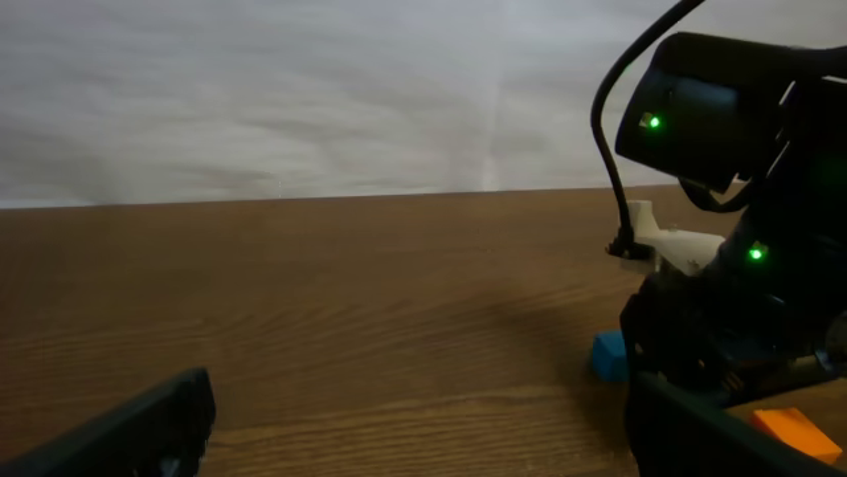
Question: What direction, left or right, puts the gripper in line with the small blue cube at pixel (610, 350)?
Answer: right

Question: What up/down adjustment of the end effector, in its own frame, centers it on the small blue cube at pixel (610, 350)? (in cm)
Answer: down by 15.6 centimeters

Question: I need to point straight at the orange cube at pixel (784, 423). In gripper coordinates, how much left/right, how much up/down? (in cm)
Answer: right by 19.6 centimeters and down by 11.9 centimeters

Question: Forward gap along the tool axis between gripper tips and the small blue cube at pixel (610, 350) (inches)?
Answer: 8.0 inches

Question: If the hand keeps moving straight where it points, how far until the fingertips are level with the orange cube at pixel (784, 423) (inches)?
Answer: 4.2 inches

